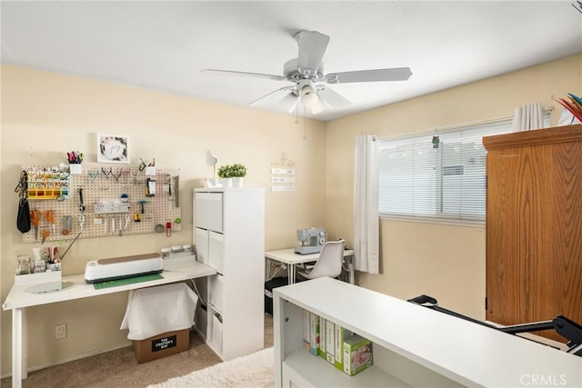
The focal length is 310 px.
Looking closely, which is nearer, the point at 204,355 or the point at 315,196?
the point at 204,355

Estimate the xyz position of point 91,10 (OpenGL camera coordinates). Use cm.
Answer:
(-109, 101, -168)

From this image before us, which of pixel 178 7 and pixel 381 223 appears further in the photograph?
pixel 381 223

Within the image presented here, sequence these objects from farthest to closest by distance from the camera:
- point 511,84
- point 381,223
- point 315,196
1. point 315,196
2. point 381,223
3. point 511,84

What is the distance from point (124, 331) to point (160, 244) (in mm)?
851

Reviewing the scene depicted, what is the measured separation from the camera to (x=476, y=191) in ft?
9.29

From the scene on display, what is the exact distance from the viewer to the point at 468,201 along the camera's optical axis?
9.46 feet

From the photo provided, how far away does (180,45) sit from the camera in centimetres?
210

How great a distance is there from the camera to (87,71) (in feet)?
8.32

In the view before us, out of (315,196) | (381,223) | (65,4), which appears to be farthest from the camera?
(315,196)

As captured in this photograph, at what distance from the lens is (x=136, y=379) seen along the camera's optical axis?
2.38 metres

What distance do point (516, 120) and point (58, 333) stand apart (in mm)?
4174

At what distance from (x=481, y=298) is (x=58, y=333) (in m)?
3.69

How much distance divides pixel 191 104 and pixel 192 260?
1.63m

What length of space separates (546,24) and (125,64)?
286cm

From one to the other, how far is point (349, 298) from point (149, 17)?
186 cm

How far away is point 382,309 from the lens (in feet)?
3.93

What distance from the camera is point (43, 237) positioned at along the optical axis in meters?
2.52

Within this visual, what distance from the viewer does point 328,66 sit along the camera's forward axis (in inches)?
96.0

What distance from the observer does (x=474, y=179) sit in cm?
285

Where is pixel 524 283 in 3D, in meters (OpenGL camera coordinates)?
(0.78, -0.30, -1.03)

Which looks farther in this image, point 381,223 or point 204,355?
point 381,223

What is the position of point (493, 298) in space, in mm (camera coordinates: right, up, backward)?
(745, -385, -1130)
